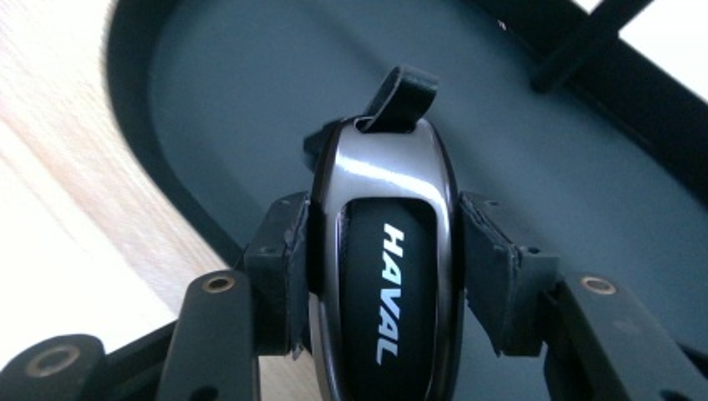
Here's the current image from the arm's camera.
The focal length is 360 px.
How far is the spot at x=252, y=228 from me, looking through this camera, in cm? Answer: 14.9 cm
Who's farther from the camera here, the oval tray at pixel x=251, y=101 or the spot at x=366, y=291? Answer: the oval tray at pixel x=251, y=101
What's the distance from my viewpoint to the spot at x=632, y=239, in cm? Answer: 14.6 cm
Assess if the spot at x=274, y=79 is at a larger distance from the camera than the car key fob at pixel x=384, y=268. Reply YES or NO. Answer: YES
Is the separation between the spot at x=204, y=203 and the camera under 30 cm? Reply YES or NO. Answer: YES
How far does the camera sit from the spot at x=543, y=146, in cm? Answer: 15.4 cm
